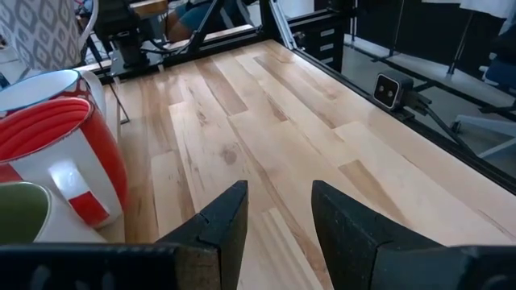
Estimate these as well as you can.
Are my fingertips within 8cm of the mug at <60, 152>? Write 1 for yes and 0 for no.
0

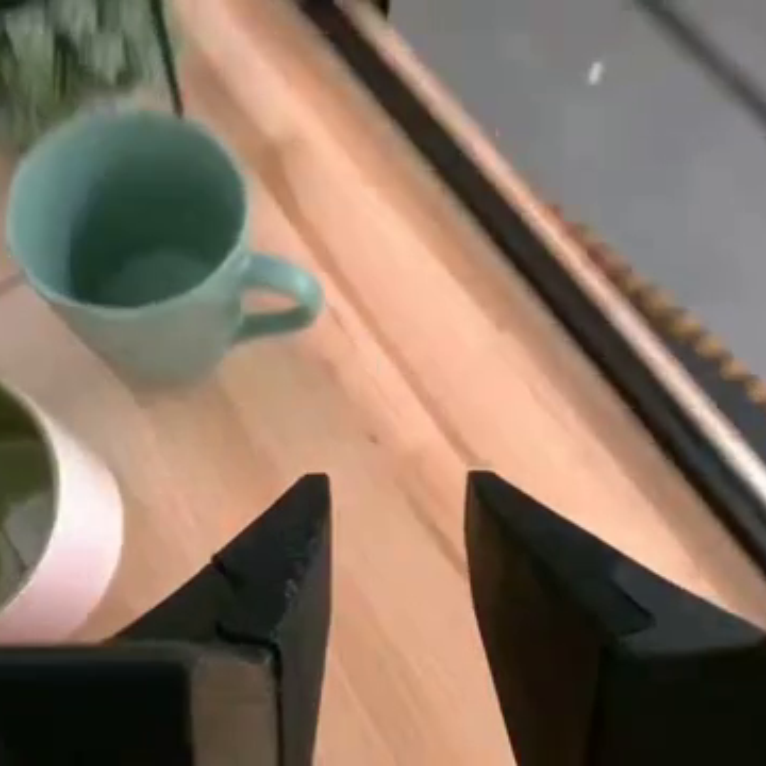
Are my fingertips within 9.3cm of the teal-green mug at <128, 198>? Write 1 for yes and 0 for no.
0

